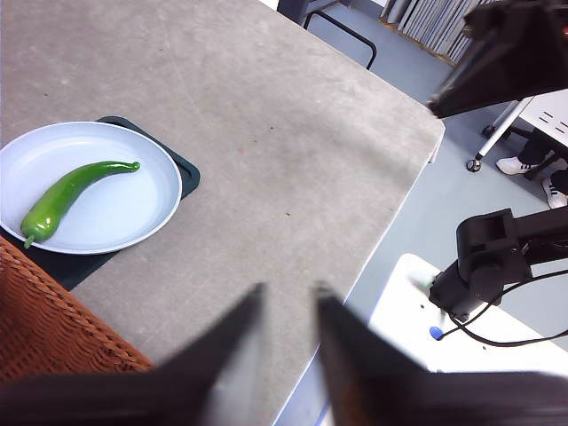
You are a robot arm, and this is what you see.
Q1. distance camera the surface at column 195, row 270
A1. From the viewpoint of this photo, the surface at column 195, row 270 is 467 millimeters away.

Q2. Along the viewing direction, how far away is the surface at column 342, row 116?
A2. The distance from the camera to the surface at column 342, row 116 is 784 millimeters.

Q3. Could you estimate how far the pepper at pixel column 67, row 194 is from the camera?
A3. Measured from the camera, the pepper at pixel column 67, row 194 is 456 millimeters away.

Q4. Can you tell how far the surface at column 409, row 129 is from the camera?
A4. The camera is separated from the surface at column 409, row 129 by 840 millimeters.

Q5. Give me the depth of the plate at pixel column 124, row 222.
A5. The range from the camera to the plate at pixel column 124, row 222 is 474 millimeters.

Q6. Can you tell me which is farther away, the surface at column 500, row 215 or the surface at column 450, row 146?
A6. Of the pair the surface at column 500, row 215 and the surface at column 450, row 146, the one farther out is the surface at column 450, row 146.

